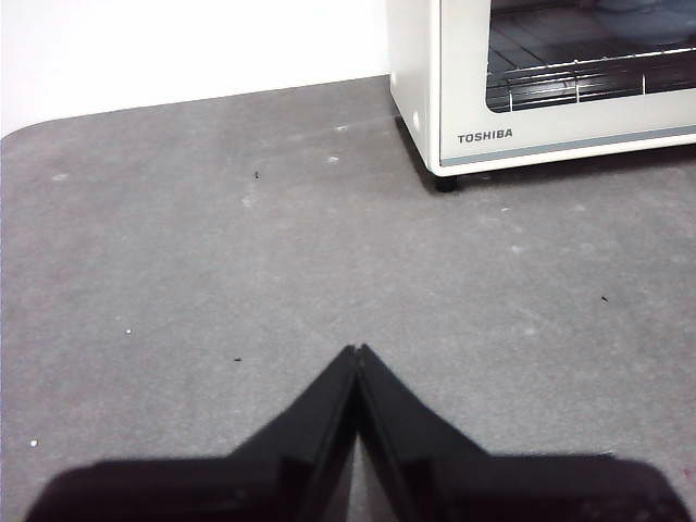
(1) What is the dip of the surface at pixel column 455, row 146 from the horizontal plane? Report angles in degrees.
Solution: 90
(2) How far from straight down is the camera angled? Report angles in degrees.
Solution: 54
